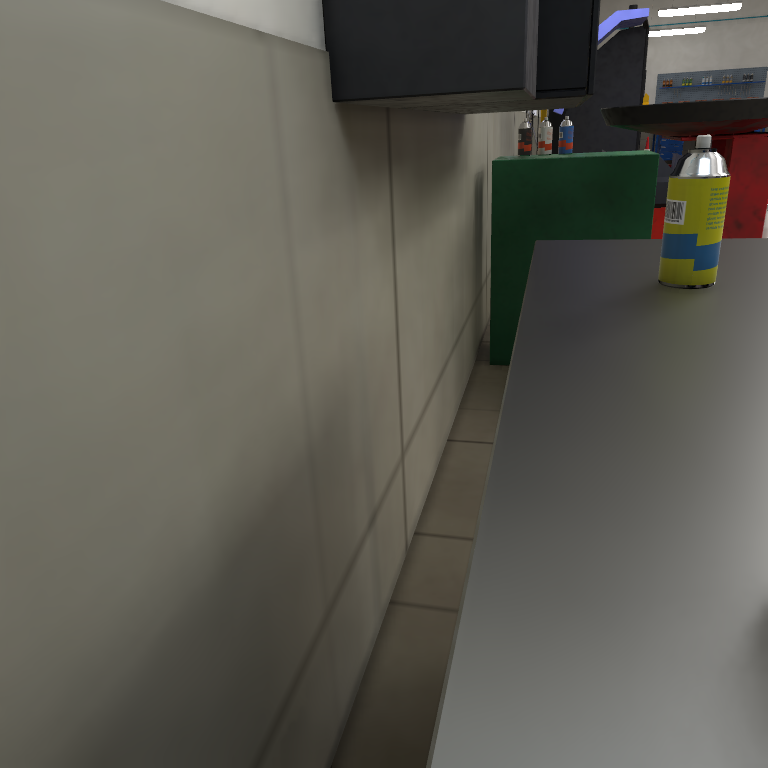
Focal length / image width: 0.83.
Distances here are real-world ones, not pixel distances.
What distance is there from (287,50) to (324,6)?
0.18m

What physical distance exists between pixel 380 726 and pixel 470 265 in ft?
6.45

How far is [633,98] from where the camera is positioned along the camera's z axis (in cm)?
403.2

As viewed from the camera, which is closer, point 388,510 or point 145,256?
point 145,256

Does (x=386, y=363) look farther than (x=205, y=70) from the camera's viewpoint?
Yes

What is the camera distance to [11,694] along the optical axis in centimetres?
43.8

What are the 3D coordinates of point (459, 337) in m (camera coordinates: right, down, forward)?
(0.298, -0.183, 2.529)

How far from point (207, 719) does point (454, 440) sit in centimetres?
169.1

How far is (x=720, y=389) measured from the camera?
17.72 inches

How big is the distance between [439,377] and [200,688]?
59.46 inches

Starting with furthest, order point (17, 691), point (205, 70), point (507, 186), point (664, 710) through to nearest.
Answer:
point (507, 186) > point (205, 70) > point (17, 691) > point (664, 710)

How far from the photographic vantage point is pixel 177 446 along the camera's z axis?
2.039ft

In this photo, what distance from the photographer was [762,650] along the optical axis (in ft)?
0.75

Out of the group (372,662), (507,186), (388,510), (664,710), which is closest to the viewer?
(664,710)

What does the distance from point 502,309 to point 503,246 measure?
286 millimetres

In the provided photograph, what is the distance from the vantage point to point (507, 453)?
1.239 ft

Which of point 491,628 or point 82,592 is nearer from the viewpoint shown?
point 491,628

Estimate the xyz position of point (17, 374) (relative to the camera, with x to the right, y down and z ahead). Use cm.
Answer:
(-24.6, -0.6, 43.0)

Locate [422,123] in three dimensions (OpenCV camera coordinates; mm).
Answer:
(100, -675, 1661)

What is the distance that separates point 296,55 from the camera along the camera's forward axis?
0.86 m

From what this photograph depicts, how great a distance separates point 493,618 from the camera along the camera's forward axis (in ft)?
0.82

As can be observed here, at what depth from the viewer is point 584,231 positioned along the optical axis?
271.9 centimetres

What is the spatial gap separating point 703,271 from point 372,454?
0.78 m
